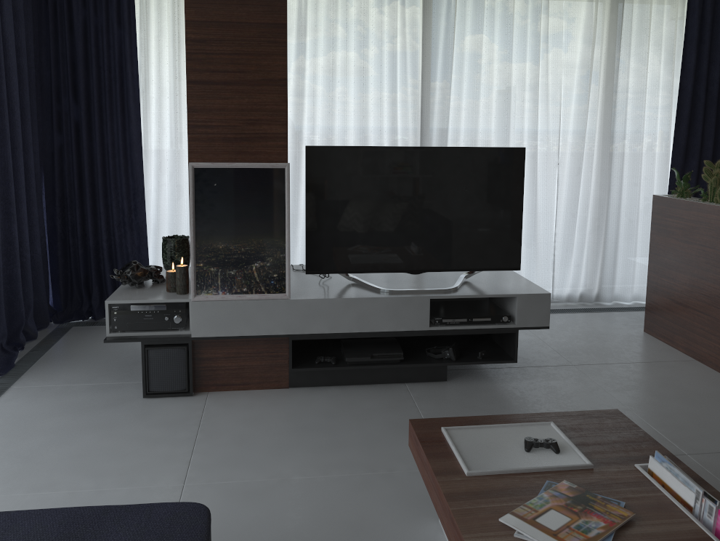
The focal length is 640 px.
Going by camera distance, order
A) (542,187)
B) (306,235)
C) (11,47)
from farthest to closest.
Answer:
(542,187), (11,47), (306,235)

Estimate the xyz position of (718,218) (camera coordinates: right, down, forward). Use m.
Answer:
(2.08, -0.30, 3.71)

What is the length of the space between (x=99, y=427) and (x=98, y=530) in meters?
1.34

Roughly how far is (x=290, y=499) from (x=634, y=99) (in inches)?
161

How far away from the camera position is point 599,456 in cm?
212

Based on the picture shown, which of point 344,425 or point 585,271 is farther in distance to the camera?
point 585,271

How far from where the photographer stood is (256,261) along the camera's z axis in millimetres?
3306

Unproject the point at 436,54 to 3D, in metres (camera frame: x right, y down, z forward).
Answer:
(0.57, -1.61, 4.68)

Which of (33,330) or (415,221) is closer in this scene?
(415,221)

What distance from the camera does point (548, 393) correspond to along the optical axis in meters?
3.48

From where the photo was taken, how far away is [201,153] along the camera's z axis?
3187 mm

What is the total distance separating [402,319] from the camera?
3.45m

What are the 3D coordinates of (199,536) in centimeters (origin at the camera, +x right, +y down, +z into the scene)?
(-43, 71, 178)

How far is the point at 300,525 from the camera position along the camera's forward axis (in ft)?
7.64

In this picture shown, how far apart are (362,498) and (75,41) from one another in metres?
3.55

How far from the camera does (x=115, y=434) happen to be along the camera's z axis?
117 inches

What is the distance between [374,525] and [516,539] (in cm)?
75

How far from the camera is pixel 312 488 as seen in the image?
2.56 m

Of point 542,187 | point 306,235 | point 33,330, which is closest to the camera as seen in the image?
point 306,235

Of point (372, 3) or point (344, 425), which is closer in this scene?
point (344, 425)

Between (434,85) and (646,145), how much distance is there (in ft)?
5.92

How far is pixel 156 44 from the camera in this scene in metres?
4.44

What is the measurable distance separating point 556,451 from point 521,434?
0.16 meters
